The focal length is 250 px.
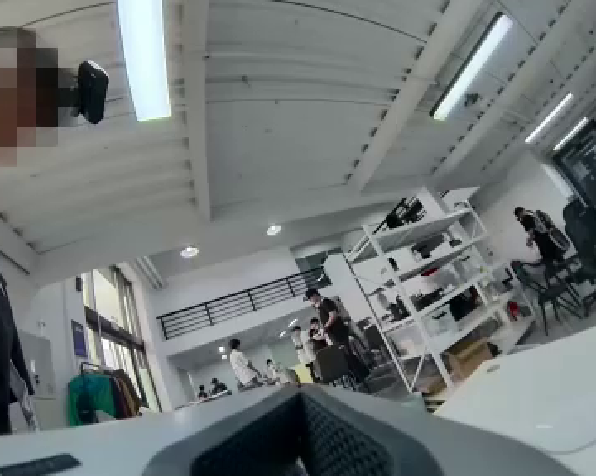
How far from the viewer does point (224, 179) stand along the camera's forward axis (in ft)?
8.463

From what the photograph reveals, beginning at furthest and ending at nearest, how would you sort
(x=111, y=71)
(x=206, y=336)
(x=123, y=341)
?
(x=206, y=336) > (x=123, y=341) > (x=111, y=71)

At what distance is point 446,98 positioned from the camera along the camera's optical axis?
221.9 cm

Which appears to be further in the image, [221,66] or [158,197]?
[158,197]

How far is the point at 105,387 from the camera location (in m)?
1.943

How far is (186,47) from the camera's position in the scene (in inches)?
48.39

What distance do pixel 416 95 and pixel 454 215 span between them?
178.8 centimetres

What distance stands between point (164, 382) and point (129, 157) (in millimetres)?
5591

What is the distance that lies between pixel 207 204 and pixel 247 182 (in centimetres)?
54.8

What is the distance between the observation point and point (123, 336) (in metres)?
4.333

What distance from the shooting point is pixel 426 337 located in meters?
2.065

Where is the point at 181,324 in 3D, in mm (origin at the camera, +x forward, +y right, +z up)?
(5971, -3098, -2255)

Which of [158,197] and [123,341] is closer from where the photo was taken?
[158,197]

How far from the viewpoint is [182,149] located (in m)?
2.023

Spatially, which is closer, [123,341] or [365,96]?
[365,96]

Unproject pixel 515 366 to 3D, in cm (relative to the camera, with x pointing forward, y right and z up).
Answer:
(63.7, 76.8, -43.0)

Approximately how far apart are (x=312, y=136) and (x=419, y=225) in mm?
1655

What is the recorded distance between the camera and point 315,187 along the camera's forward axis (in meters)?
3.429

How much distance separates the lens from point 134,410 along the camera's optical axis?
7.161 ft

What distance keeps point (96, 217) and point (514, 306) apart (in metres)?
5.514

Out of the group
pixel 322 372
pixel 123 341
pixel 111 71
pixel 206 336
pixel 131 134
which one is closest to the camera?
pixel 111 71

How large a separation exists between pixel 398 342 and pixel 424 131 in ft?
9.447

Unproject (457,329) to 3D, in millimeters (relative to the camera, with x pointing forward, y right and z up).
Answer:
(2192, 1646, -913)
